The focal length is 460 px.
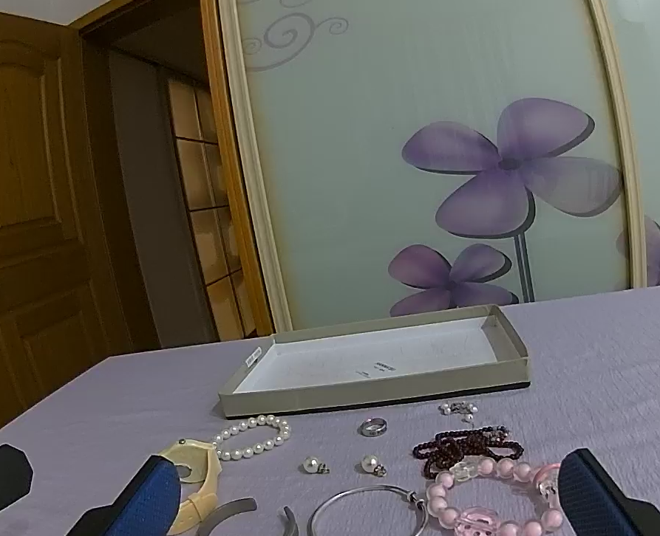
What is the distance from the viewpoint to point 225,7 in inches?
36.57

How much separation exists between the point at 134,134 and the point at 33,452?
2.23 metres

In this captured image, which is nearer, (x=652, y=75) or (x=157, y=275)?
(x=652, y=75)

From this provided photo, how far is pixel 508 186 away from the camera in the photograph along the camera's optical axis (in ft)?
2.96

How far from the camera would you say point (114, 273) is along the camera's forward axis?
1.88 meters

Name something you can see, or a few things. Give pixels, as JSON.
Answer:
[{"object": "thin round silver hoop bangle", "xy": [369, 524]}, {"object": "small silver ring", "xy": [373, 428]}]

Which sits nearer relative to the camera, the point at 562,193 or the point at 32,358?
the point at 562,193

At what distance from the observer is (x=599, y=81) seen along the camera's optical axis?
0.81 m

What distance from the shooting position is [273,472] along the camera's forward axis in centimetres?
31.8

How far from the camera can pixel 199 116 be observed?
3.22 meters

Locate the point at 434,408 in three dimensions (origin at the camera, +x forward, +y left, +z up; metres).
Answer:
(0.369, -0.089, -0.120)

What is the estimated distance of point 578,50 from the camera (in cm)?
81.0

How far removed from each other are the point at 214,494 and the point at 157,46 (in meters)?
2.73

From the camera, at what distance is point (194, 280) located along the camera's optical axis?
9.187ft

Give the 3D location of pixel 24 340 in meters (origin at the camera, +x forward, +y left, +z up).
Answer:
(1.302, 1.059, -0.210)

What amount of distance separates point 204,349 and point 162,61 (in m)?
2.64

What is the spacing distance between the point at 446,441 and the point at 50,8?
2449mm

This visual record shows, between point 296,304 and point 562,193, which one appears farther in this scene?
point 296,304
